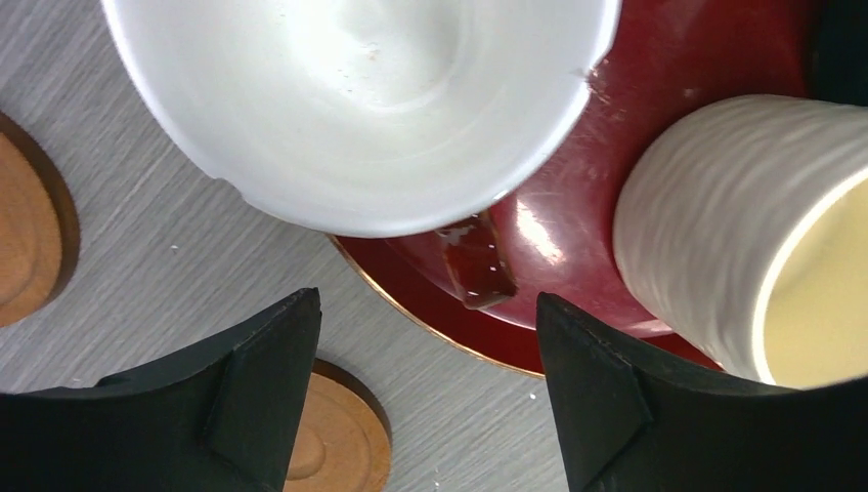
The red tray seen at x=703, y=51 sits 17.4 cm from the camera.
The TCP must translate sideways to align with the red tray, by 11.0 cm right.
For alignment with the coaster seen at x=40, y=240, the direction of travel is left.
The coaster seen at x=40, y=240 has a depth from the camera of 19.0 cm.
